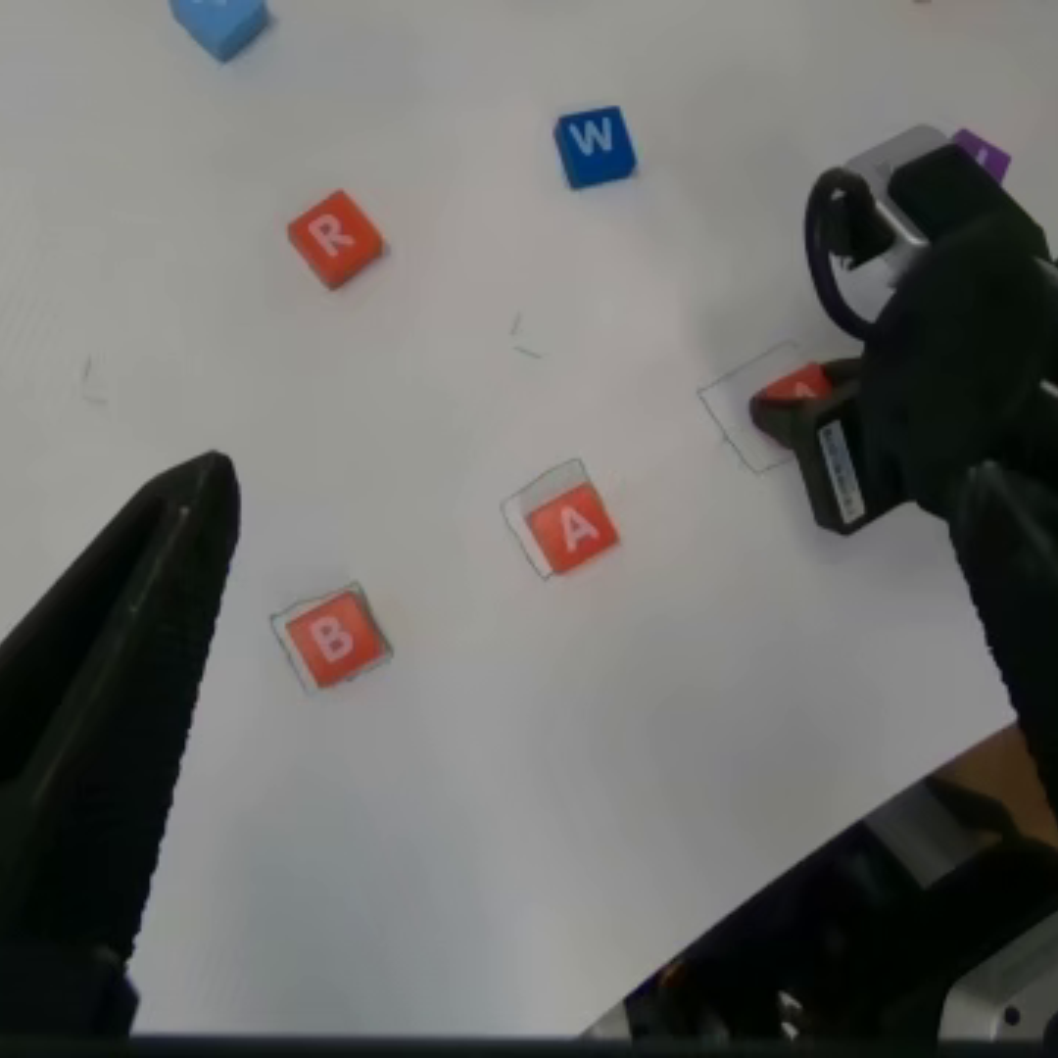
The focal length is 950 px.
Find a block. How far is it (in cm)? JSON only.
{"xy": [595, 133], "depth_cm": 43.2}
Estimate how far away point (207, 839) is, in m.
0.38
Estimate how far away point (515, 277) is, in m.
0.43
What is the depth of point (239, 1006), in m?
0.38
